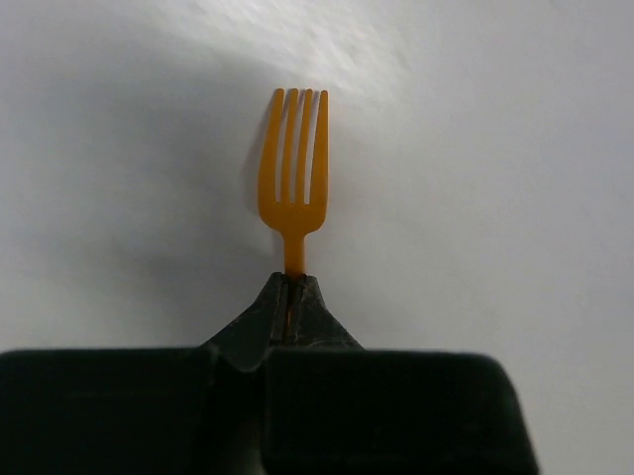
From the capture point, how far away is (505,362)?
199 millimetres

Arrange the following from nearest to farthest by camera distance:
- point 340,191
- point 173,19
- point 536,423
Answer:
point 173,19 → point 340,191 → point 536,423

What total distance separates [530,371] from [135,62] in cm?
22.9

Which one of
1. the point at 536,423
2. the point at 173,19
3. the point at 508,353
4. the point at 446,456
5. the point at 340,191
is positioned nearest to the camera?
the point at 446,456

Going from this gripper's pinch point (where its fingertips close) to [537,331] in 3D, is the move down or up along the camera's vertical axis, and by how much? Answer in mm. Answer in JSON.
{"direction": "down", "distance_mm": 29}

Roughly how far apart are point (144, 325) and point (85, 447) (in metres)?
0.13

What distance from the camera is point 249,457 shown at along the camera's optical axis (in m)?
0.06

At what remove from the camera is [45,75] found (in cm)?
11.6

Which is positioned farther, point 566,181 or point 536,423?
point 536,423

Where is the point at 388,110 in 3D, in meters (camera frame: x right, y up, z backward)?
(0.028, 0.047, -0.139)

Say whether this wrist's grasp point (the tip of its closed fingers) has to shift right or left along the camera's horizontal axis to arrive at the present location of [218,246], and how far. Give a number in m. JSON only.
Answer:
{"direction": "left", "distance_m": 0.029}

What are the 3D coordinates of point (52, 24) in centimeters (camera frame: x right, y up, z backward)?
(-7.5, 6.3, -11.2)

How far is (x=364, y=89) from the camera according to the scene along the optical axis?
0.14m

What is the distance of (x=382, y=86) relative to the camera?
136 mm

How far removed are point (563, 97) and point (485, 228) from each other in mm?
58

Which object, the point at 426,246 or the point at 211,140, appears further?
the point at 426,246

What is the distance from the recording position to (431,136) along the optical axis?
146 mm

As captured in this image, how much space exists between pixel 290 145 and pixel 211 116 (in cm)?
2.8

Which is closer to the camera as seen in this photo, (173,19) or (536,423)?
(173,19)

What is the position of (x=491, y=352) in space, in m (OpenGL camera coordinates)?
(0.092, -0.056, -0.195)

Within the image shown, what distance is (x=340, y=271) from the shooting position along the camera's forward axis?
0.16m

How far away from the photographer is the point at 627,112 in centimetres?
15.7

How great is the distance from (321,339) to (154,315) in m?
0.09

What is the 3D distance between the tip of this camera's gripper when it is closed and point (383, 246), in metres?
0.04

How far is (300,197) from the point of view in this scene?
133mm

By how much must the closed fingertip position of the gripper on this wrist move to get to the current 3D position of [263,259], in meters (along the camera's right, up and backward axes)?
(-0.013, 0.010, -0.003)

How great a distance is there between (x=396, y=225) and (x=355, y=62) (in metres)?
0.06
